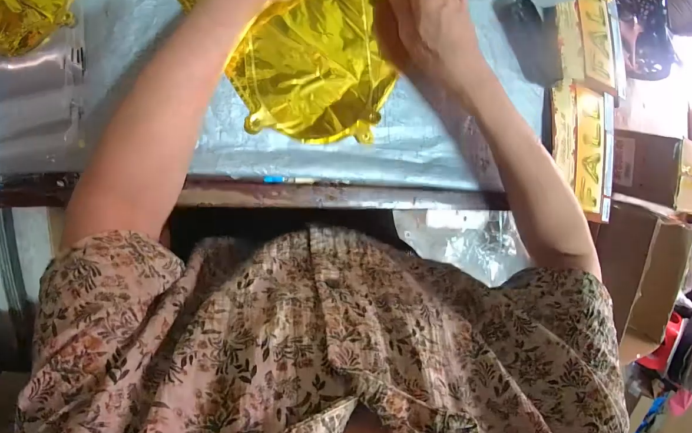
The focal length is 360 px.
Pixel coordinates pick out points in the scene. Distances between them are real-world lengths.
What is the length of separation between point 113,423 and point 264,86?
0.298 meters

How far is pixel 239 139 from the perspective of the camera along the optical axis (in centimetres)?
32.1

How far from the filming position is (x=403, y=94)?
1.183 ft

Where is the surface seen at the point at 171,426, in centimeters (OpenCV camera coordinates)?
(-8.6, 11.2, 15.1)

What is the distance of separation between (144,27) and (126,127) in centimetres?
12.9

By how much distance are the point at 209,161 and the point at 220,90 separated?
68 mm

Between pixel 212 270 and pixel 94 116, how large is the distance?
19.5 centimetres

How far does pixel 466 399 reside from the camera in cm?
21.8

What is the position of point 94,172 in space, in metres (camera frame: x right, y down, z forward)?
(-0.178, -0.033, 0.215)

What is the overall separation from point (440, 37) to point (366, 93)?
0.312 feet

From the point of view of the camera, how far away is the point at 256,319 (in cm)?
23.5

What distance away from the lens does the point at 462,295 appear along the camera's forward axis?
34.7 centimetres

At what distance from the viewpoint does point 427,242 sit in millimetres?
1132

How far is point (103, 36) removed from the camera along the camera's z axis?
259 millimetres

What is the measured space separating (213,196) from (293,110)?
0.110 meters

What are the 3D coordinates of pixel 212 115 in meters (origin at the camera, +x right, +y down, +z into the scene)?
(-0.119, -0.094, 0.310)

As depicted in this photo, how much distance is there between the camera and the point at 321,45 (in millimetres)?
324

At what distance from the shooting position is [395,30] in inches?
12.73
